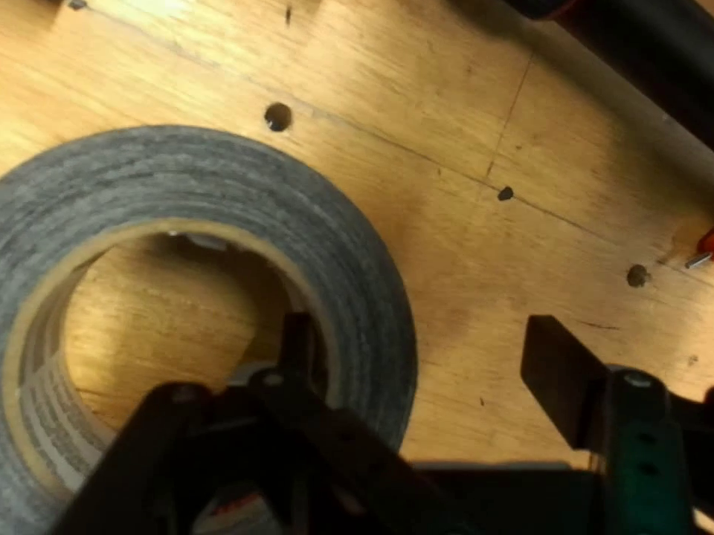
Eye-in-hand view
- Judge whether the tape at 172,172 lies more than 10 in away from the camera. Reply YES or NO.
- NO
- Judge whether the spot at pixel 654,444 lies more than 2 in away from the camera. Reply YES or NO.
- YES
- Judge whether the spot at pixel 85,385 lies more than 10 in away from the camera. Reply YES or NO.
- NO
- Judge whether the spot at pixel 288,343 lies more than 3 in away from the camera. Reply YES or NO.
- YES
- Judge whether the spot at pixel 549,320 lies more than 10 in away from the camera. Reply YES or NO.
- NO
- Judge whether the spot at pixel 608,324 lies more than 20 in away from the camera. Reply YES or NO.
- NO
